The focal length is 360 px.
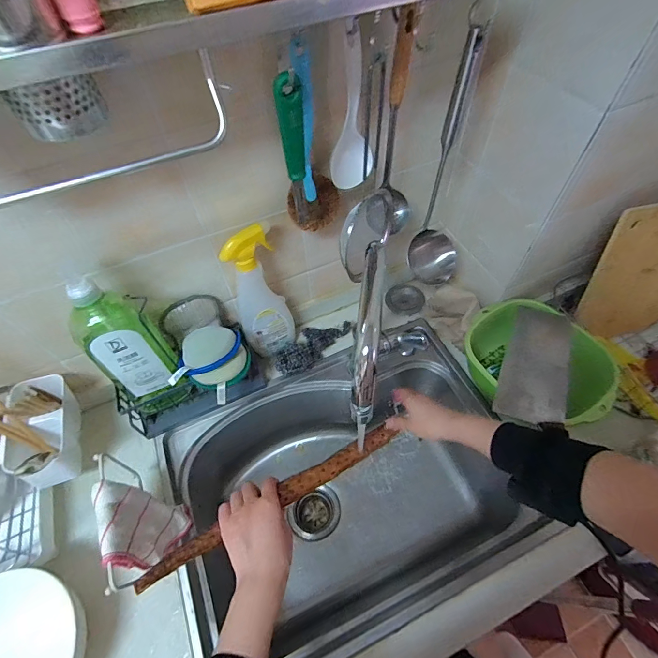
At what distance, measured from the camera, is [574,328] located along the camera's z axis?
2.070 feet

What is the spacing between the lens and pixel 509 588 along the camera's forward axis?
0.516 meters

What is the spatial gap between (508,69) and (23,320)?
0.763 meters

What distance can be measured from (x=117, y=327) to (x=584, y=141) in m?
0.651

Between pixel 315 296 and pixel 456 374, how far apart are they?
317 mm

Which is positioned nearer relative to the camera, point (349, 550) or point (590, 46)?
point (590, 46)

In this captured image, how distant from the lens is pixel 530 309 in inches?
25.15

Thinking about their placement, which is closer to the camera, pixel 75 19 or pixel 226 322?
pixel 75 19

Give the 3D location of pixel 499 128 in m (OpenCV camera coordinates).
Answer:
(0.252, -0.297, 0.540)

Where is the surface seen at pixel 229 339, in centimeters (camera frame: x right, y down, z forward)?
(-16.5, 1.8, 59.8)

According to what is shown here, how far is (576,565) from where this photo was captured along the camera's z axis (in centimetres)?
50.1

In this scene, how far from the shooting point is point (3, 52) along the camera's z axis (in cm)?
25.4

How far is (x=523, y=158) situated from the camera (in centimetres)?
52.7

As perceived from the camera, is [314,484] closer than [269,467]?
Yes

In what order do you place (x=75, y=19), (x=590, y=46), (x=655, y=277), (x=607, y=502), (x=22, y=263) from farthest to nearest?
(x=655, y=277)
(x=22, y=263)
(x=590, y=46)
(x=607, y=502)
(x=75, y=19)

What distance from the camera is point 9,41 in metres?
0.245

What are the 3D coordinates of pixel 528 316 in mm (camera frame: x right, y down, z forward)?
(344, -22, 632)

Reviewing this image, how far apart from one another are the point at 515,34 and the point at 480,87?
0.258ft

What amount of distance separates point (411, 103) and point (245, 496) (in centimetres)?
58.2

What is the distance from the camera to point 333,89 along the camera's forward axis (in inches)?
18.31

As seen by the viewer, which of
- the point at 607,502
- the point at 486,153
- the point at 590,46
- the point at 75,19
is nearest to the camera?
the point at 75,19

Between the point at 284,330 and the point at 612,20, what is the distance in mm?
585

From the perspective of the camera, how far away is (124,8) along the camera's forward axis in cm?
29.6
